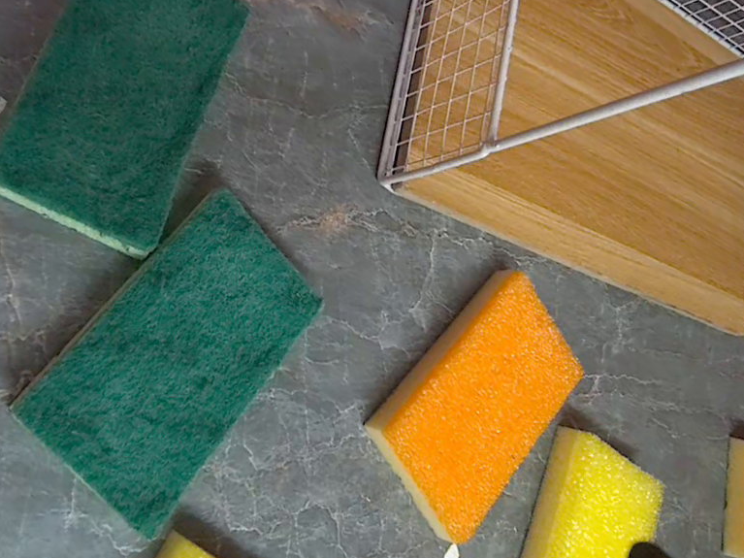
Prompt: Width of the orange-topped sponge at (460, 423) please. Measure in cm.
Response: My estimate is 7.5 centimeters.

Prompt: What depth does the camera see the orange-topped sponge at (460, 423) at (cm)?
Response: Maybe 32.0 centimeters.

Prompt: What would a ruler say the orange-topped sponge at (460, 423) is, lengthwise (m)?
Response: I'd put the orange-topped sponge at (460, 423) at 0.117 meters.

